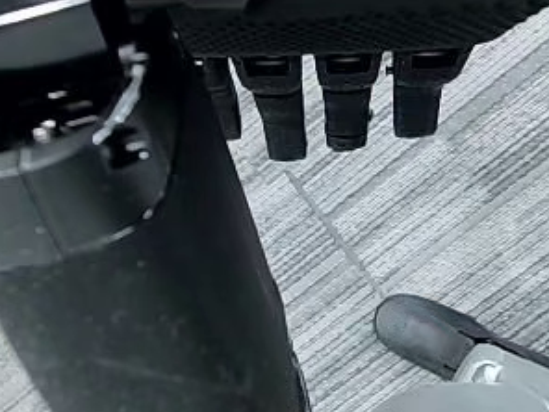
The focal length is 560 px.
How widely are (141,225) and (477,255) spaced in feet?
1.854

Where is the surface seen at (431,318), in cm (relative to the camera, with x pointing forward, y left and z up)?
(57.4, -16.1, -11.5)

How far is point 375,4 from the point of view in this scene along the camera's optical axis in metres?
0.064

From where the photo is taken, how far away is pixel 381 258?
609 millimetres

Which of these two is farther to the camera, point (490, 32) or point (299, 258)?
point (299, 258)

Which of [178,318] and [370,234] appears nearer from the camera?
[178,318]

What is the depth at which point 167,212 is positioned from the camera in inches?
2.78

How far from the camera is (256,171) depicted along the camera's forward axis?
0.659m

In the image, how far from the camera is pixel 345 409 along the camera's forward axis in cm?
60.0

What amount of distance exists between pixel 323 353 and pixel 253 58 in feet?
1.798

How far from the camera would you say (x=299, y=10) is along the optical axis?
0.213 ft

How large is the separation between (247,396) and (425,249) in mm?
536

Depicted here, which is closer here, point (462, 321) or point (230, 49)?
point (230, 49)

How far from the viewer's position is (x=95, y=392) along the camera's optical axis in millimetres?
79

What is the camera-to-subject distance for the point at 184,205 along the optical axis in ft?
0.237

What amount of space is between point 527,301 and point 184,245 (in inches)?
22.38

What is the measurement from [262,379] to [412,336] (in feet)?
1.690

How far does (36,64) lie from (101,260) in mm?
24

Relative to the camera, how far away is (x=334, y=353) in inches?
23.97

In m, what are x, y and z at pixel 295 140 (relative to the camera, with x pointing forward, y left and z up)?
(0.151, -0.006, 0.018)

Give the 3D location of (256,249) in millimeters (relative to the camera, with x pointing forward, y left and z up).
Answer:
(90, 3, -7)
